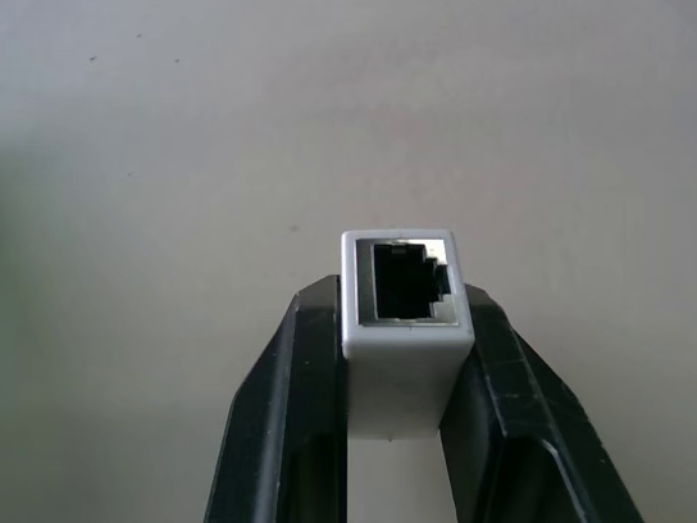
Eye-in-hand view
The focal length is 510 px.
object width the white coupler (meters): 0.018
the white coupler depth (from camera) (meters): 0.069
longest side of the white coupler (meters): 0.036
